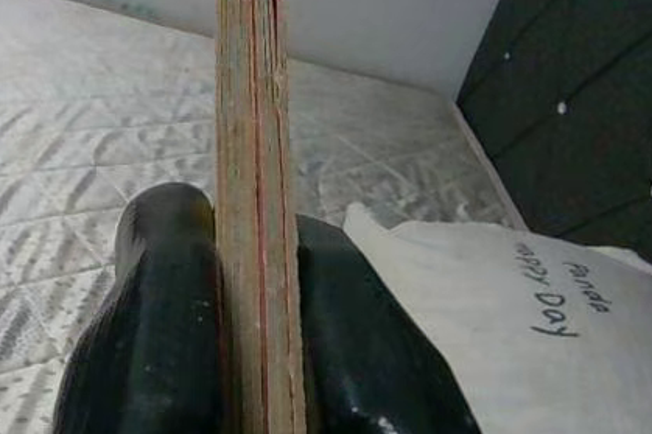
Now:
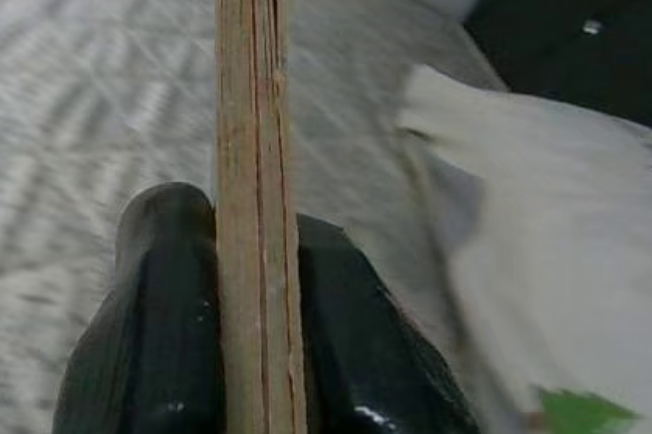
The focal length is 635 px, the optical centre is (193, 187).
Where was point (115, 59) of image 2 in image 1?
[49, 257]
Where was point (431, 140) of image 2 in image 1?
hidden
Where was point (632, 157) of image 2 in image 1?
[518, 313]
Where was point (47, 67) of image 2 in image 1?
out of view
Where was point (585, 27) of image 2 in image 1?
[558, 107]
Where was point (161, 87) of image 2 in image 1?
[90, 278]
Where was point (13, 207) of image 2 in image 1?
out of view
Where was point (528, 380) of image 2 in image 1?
out of view
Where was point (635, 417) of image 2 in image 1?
out of view
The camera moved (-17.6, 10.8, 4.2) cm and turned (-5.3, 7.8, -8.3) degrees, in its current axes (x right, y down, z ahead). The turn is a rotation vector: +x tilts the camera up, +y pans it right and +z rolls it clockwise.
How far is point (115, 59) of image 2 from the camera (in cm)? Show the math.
In image 1: (49, 257)
Lens distortion: small
With the camera's turn undone = (49, 257) rotated by (5.3, -7.8, 8.3) degrees = (-49, 171)
Disparity in x = -49 - 115 = -164 px
Pixels from centre = -49 - 193 = -242 px
Depth = (focal length * move right - pixels from centre * move ahead) / disparity = (635 * (-17.6) - (-242) * 4.2) / (-164) = (-11176 - (-1016.4)) / (-164) = -10159.6 / (-164) = 61.9 cm
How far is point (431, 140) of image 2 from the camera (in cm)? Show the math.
In image 1: hidden, so can't triangulate
Depth by eye ~ 63.4 cm
